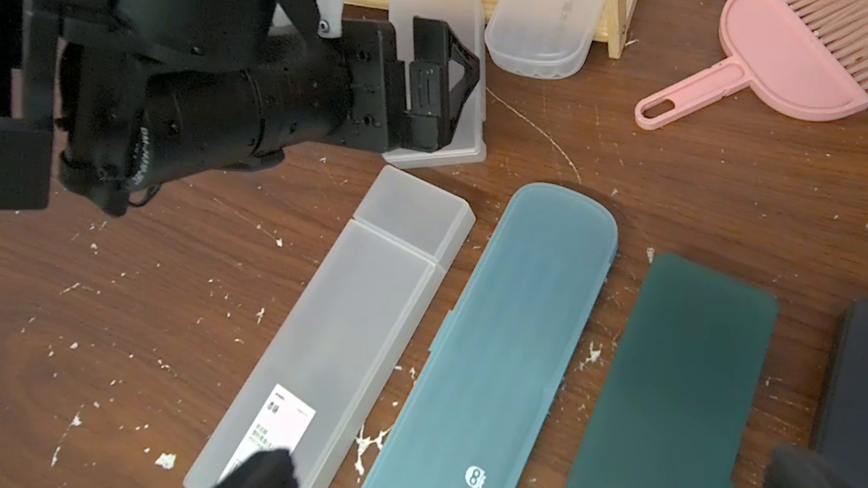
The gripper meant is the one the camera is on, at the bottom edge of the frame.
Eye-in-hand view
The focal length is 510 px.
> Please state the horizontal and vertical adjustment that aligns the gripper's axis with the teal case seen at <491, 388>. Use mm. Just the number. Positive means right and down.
[-12, 139]
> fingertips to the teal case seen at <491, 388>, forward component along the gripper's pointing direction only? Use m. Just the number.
0.153
